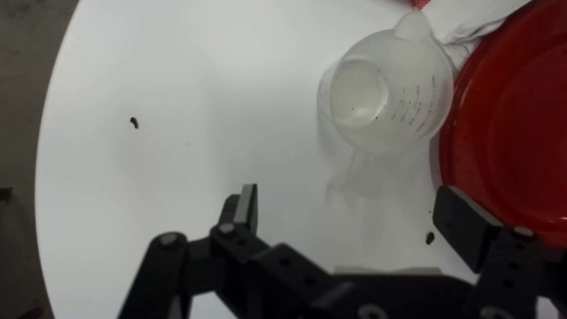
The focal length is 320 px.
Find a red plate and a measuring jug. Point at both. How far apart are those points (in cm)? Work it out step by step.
Red plate: pixel (518, 119), depth ≈ 28.7 cm
Measuring jug: pixel (392, 102), depth ≈ 29.3 cm
Offset in the image plane ≈ 11.0 cm
Depth offset = 29.3 - 28.7 = 0.6 cm
Straight-line distance = √(offset in the image plane² + depth offset²) = √(11.0² + 0.6²) = 11.0 cm
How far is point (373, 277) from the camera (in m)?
0.10
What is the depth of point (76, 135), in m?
0.29
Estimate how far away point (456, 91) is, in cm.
27.9
